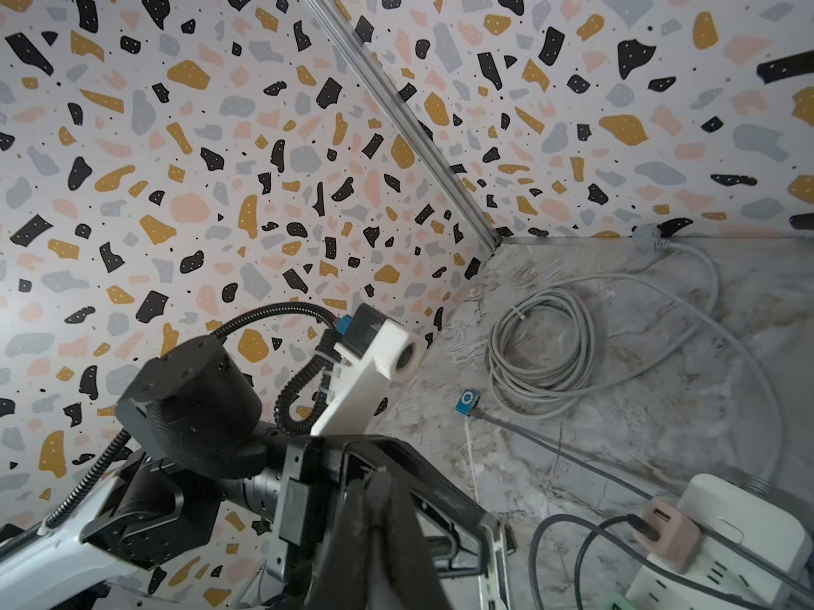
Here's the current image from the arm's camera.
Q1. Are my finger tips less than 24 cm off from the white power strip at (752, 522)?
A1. Nope

